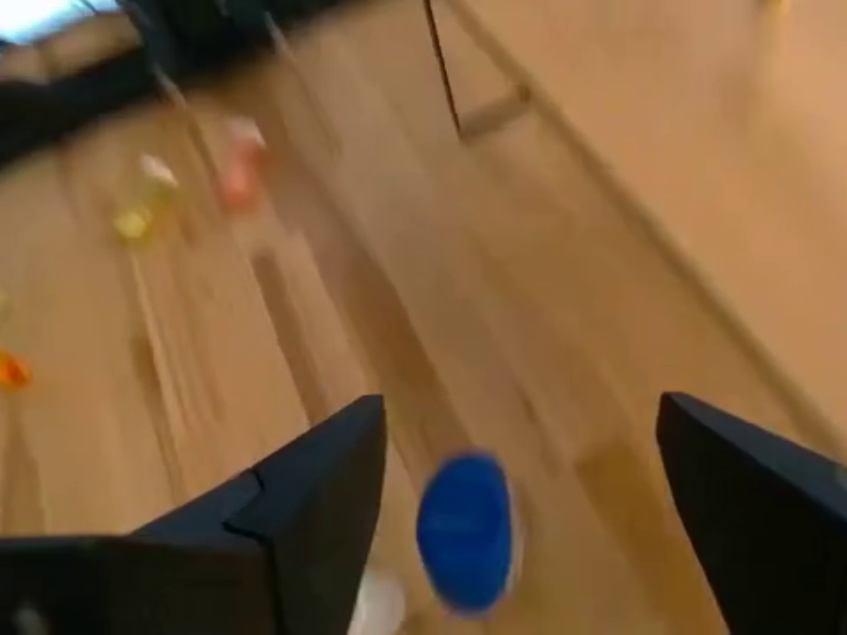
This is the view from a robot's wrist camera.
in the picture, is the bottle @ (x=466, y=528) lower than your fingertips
Yes
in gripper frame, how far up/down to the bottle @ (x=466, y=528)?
Down: 4.4 inches
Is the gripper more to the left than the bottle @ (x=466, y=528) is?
No
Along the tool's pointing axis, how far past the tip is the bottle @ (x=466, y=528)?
Approximately 3.9 inches
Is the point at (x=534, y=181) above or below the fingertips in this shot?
Above
